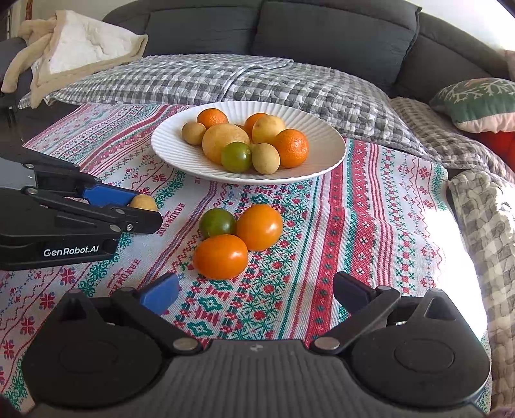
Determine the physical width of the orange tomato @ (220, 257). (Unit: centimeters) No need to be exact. 4 centimeters
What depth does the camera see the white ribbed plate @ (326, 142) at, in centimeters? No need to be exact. 26 centimeters
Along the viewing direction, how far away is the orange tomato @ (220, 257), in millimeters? 145 millimeters
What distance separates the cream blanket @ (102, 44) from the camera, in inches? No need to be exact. 31 inches
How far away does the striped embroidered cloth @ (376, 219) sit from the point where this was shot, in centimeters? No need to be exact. 20 centimeters
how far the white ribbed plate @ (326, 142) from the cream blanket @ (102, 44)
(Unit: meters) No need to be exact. 1.31 meters
